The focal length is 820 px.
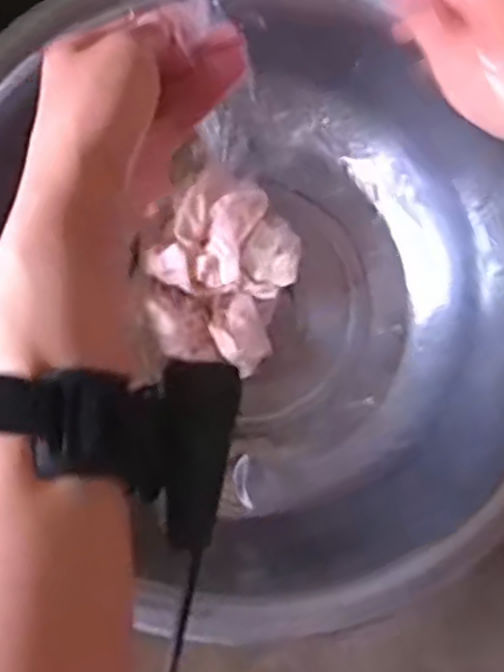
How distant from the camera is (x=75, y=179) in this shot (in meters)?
0.295

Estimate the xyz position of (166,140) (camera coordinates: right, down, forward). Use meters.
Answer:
(-0.043, -0.097, 0.394)

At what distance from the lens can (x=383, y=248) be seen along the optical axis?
0.595 metres

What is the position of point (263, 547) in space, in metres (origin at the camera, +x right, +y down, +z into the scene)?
(0.007, 0.140, 0.562)

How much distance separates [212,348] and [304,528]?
136 millimetres

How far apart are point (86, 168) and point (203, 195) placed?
25.9 cm

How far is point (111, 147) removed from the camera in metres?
0.309

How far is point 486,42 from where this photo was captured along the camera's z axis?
33.6 cm

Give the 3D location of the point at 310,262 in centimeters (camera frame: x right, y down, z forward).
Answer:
(4.1, -5.6, 59.4)

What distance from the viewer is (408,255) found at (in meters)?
0.586

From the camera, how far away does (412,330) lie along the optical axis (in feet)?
1.899

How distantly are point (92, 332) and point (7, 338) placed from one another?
1.19 inches

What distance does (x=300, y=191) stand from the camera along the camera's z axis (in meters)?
0.593

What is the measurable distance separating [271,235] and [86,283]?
0.931 feet

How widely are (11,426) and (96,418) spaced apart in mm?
28

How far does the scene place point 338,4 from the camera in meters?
0.486

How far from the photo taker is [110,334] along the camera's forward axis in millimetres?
301

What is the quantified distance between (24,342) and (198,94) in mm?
173
